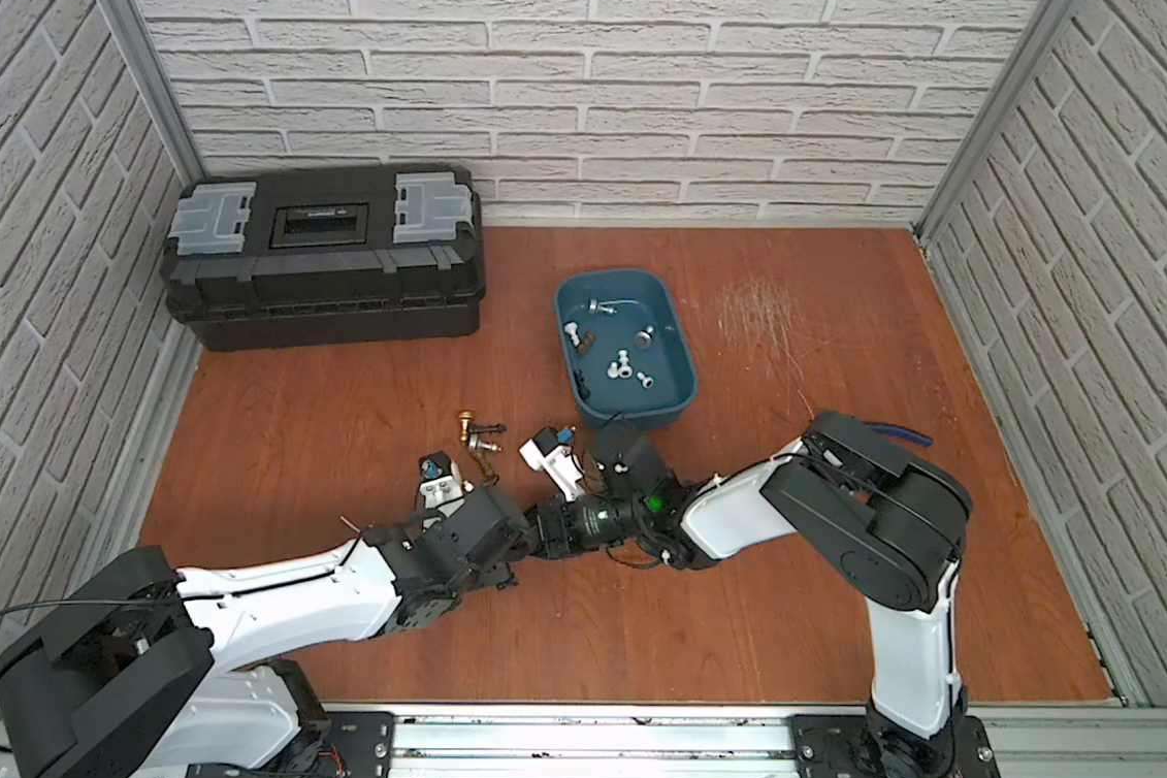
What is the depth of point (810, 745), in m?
0.755
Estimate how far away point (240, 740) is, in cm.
58.7
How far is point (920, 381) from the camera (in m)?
1.044
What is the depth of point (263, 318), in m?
0.979
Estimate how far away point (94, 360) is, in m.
0.936
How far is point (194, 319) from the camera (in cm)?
97.6
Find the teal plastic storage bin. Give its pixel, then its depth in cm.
(631, 359), 105.7 cm
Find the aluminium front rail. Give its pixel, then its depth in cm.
(507, 759), 76.7 cm
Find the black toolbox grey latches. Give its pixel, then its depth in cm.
(270, 256), 94.8 cm
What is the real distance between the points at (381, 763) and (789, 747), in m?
0.417
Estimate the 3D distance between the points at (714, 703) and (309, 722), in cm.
42.0
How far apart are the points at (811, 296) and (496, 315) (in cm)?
48.2
